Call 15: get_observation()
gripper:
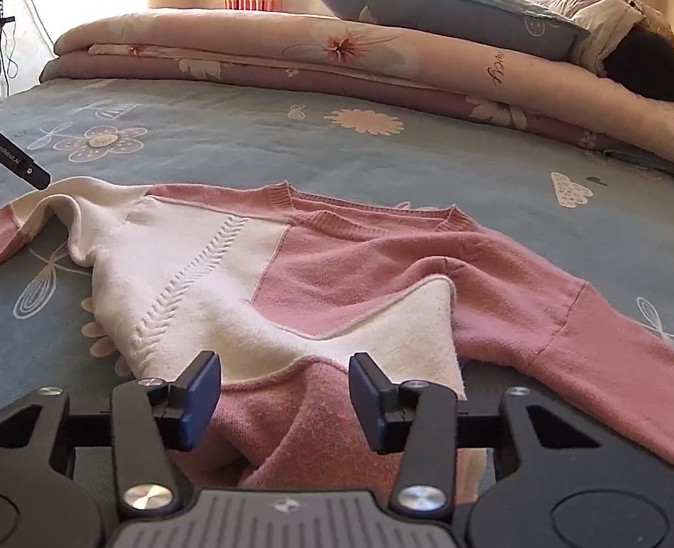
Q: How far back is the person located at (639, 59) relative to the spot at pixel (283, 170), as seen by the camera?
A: by 18.5 centimeters
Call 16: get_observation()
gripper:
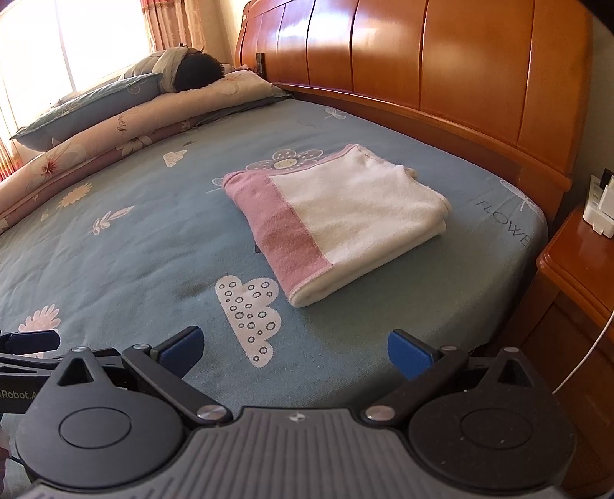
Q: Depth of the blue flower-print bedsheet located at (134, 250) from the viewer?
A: It's 42.8 centimeters away.
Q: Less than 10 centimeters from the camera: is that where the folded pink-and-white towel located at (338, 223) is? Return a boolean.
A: false
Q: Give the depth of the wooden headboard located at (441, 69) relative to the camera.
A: I'd say 44.0 centimeters.
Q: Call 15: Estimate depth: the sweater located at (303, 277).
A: Close to 39.9 centimeters.
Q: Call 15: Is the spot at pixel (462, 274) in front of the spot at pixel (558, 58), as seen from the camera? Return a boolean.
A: true
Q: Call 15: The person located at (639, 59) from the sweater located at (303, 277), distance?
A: Close to 94.3 centimeters.
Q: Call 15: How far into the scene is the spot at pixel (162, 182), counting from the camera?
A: Approximately 55.5 centimeters.
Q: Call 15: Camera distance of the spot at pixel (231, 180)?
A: It's about 57.4 centimeters away.
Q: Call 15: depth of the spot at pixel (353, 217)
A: It's about 51.1 centimeters away.
